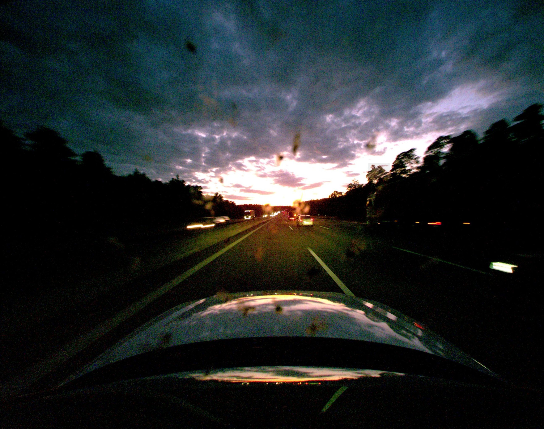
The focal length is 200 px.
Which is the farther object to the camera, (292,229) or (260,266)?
(292,229)

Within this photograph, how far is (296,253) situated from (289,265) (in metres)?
1.82

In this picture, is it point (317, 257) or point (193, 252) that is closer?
point (317, 257)

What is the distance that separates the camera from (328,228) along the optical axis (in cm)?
2149

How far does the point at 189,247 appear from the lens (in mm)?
8017

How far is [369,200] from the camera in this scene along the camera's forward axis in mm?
20779

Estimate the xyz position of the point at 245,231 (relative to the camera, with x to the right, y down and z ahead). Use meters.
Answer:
(-2.73, 1.63, 18.30)

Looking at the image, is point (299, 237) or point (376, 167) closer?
point (299, 237)

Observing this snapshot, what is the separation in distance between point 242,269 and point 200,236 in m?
4.49

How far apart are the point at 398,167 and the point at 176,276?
252 feet

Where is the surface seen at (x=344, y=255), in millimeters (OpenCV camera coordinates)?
(2507, 1499, 7385)

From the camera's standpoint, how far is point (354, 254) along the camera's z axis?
24.7 ft

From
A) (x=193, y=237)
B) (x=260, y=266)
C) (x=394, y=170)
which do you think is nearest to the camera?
(x=260, y=266)

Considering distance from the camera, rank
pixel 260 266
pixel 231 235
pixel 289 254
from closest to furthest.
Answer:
pixel 260 266, pixel 289 254, pixel 231 235

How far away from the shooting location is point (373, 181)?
7694cm

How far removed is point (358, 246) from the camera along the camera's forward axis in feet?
30.8

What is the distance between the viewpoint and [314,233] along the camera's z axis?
15.5 m

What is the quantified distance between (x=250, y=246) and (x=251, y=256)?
230 cm

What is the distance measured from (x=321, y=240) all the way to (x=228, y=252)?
216 inches

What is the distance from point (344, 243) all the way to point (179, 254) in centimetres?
749

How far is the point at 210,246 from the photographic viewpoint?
9.93 m

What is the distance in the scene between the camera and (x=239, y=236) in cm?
1426

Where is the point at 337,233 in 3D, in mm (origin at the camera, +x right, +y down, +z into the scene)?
(4607, 1507, 15251)
